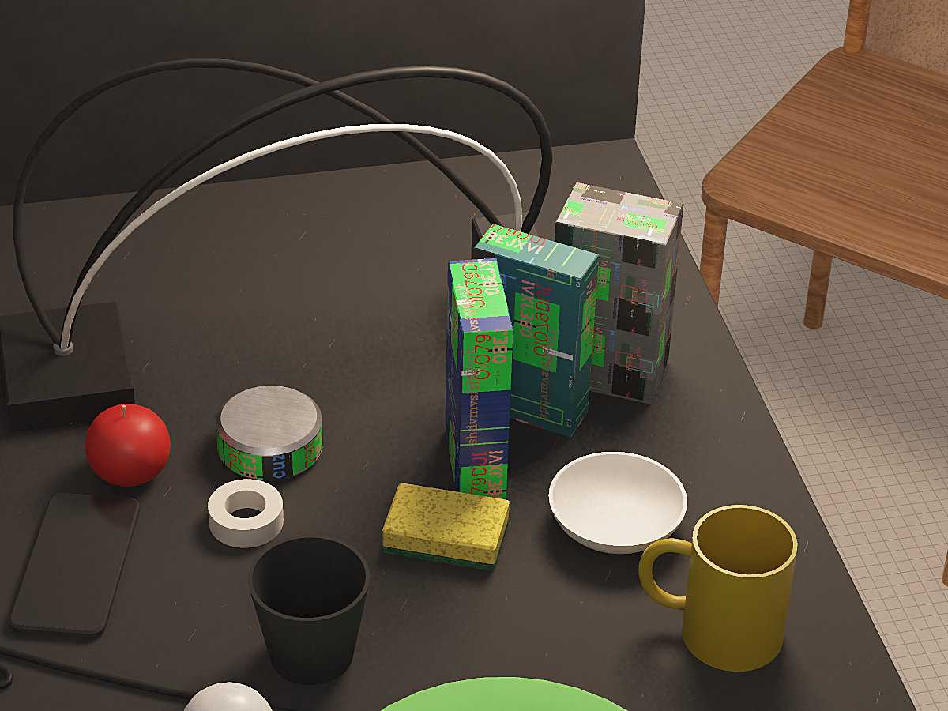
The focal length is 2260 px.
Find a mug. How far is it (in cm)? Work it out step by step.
Pixel: (724, 600)
Edges: (697, 522), (773, 659)
Size in the image = sqrt((773 - 697)**2 + (659 - 522)**2) = 157 px
Actual size ~ 11.8 cm
Distance = focal length * actual size / size in the image = 2260 * 11.8 / 157 = 169.9 cm
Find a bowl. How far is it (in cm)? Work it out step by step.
Pixel: (617, 502)
Edges: (550, 502), (686, 502)
Size in the image = 686 - 550 = 136 px
Actual size ~ 10.6 cm
Distance = focal length * actual size / size in the image = 2260 * 10.6 / 136 = 176.1 cm
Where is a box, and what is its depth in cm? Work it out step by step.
Pixel: (627, 284)
Edges: (602, 393), (621, 191)
Size in the image = sqrt((621 - 602)**2 + (393 - 191)**2) = 203 px
Actual size ~ 17.6 cm
Distance = focal length * actual size / size in the image = 2260 * 17.6 / 203 = 195.9 cm
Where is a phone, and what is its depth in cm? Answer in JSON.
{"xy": [75, 566], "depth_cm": 170.9}
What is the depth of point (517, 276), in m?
1.770
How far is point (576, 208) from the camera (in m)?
1.813
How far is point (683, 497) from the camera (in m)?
1.752
